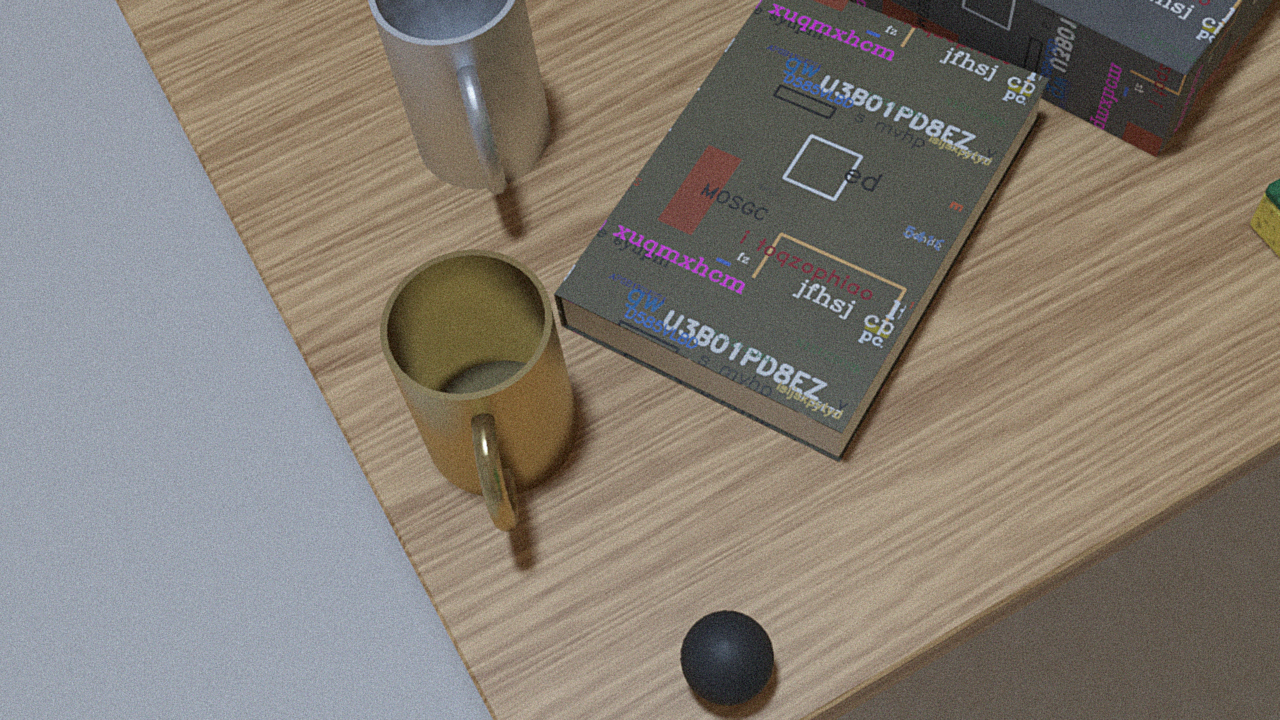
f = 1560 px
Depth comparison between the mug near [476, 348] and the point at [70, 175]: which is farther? The point at [70, 175].
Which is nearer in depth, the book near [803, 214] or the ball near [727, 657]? The ball.
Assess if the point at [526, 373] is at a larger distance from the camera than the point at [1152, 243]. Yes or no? No.
